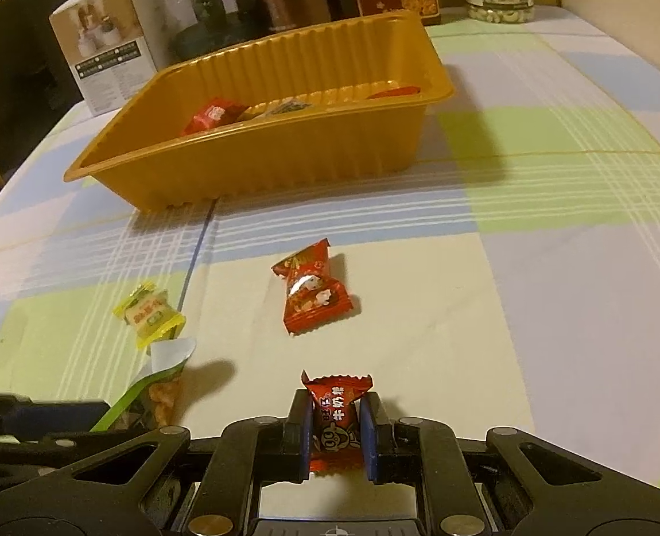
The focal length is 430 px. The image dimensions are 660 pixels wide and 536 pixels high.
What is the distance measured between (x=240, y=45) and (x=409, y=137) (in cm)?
24.2

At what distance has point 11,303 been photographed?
28.4 cm

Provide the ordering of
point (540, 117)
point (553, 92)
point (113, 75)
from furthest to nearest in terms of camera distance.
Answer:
point (113, 75) > point (553, 92) > point (540, 117)

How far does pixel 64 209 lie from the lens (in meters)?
0.368

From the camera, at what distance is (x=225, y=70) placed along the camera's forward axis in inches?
15.57

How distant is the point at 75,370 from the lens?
222mm

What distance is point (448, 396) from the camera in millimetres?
167

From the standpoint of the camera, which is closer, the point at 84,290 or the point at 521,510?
the point at 521,510

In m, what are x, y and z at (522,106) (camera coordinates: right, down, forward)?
(0.159, -0.137, 0.314)

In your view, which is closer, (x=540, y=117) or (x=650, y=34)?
(x=540, y=117)

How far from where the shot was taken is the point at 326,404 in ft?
0.433

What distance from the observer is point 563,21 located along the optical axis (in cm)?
47.1

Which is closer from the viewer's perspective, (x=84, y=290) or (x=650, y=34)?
(x=84, y=290)

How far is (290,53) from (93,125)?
32.7 cm

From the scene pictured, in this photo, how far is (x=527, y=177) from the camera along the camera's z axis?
25.1 cm

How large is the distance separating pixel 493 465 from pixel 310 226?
0.656ft

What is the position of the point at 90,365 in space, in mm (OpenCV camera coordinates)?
(-143, 56, 221)

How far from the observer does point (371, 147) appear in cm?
25.6

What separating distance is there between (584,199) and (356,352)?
0.554ft

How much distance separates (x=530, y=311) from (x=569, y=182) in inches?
4.35

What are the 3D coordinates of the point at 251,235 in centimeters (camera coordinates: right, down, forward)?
(-5.0, -2.1, 26.8)

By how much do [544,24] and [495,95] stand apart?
265 millimetres

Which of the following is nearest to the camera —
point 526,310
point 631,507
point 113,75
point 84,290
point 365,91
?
point 631,507
